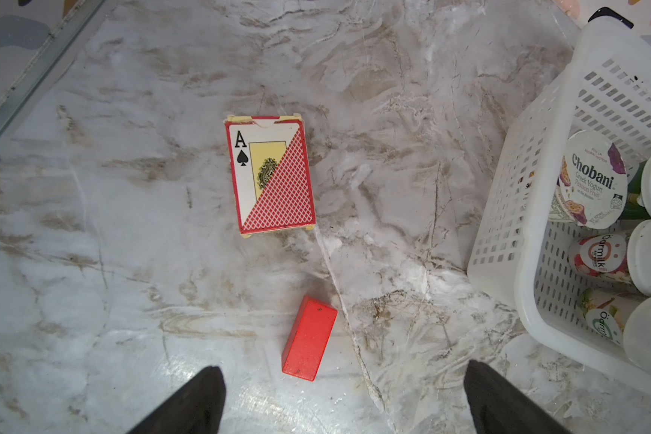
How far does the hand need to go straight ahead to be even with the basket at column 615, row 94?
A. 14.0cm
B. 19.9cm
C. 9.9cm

B

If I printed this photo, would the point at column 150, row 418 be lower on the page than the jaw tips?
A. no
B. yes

B

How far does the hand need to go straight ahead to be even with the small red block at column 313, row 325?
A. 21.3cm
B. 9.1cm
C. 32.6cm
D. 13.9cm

B

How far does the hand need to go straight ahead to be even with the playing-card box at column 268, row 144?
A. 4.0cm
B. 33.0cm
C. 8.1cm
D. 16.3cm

D

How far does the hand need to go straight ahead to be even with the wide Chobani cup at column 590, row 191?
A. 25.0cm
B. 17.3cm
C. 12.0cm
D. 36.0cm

B

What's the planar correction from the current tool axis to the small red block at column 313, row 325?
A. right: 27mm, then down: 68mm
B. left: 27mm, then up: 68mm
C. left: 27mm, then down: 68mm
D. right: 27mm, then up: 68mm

C

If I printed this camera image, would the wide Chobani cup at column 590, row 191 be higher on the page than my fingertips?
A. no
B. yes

B

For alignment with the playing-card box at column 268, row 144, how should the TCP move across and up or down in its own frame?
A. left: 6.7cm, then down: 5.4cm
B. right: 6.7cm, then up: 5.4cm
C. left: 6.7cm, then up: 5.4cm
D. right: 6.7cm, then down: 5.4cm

C

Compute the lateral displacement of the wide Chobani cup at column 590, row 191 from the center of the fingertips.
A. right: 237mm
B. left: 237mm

A

